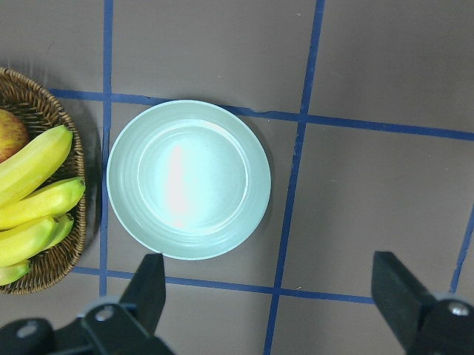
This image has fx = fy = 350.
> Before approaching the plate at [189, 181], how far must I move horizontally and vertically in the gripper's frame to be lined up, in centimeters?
Left by 8.4 centimeters, down by 2.5 centimeters
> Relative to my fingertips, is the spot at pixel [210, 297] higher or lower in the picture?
Lower
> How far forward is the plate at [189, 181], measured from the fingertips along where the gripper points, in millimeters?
Approximately 274 millimeters
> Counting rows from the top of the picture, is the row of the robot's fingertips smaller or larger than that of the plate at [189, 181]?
Larger
